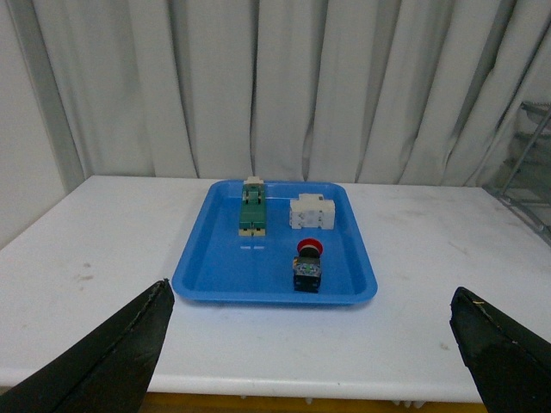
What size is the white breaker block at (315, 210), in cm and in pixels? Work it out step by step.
Physical span ≈ 7.3 cm
Edge pixels: (290, 210), (334, 211)
Apparent span = sqrt((334 - 290)^2 + (211 - 210)^2) = 44 px
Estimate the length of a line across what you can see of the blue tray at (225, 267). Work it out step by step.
Physical span ≈ 25.6 cm
Edge pixels: (188, 240), (362, 244)
Apparent span = sqrt((362 - 188)^2 + (244 - 240)^2) = 174 px
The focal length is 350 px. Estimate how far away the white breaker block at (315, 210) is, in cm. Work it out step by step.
Depth = focal length * physical span / apparent span = 350 * 7.3 / 44 = 58.1 cm
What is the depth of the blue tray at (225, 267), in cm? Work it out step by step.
Depth = focal length * physical span / apparent span = 350 * 25.6 / 174 = 51.5 cm
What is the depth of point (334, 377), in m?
0.357
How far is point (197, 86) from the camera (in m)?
0.634
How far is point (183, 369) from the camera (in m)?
0.360
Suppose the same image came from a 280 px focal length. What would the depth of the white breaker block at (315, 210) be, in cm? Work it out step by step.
Depth = focal length * physical span / apparent span = 280 * 7.3 / 44 = 46.5 cm
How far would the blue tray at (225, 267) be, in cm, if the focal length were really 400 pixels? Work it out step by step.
Depth = focal length * physical span / apparent span = 400 * 25.6 / 174 = 58.9 cm
